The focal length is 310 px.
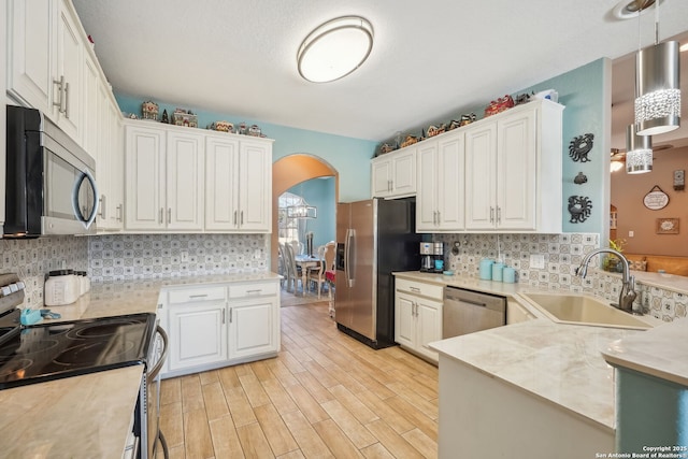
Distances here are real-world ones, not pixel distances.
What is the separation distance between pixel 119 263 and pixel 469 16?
3.52 metres

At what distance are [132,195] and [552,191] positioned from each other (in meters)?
3.57

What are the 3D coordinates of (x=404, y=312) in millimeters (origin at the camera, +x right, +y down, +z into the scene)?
(661, 901, 3381)

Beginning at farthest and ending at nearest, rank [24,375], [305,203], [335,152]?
1. [305,203]
2. [335,152]
3. [24,375]

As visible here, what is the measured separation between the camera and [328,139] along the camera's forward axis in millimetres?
4121

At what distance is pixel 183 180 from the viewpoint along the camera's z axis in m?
3.00

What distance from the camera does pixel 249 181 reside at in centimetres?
329

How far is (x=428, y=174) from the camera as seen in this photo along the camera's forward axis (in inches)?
134

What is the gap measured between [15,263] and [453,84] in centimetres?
321

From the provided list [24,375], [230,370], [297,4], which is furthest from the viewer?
[230,370]

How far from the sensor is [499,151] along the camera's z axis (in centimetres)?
268

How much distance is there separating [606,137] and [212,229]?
3.47m

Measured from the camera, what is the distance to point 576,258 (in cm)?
247

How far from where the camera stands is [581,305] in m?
2.23

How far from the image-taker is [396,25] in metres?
1.93

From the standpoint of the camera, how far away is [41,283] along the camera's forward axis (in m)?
1.88

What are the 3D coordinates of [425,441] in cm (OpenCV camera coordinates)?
(51, 133, 195)

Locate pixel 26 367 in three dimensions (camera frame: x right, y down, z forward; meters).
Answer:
(-1.11, 0.48, 1.09)

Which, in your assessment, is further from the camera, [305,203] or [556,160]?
[305,203]

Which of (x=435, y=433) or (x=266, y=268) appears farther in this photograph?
(x=266, y=268)

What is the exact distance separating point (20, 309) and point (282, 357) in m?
2.16

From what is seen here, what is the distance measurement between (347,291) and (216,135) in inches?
91.5

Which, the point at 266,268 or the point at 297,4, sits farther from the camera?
the point at 266,268
